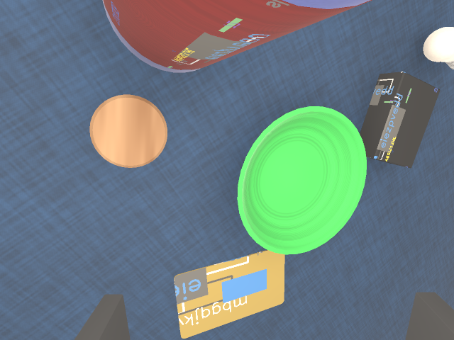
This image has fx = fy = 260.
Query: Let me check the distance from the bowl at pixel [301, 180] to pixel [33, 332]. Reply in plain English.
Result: Straight-line distance, the bowl at pixel [301, 180] to pixel [33, 332]: 19.0 centimetres.
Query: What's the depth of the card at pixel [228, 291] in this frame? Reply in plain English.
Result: The picture puts the card at pixel [228, 291] at a depth of 19.5 centimetres.
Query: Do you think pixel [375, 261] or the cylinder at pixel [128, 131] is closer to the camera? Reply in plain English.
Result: Of pixel [375, 261] and the cylinder at pixel [128, 131], the lower depth value goes to the cylinder at pixel [128, 131].
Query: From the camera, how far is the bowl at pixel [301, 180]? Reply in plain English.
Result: The picture puts the bowl at pixel [301, 180] at a depth of 19.0 centimetres.
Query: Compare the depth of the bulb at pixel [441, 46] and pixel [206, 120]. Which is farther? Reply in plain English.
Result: Of the bulb at pixel [441, 46] and pixel [206, 120], the one sitting further away is the bulb at pixel [441, 46].
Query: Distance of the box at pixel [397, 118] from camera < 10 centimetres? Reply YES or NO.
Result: NO.
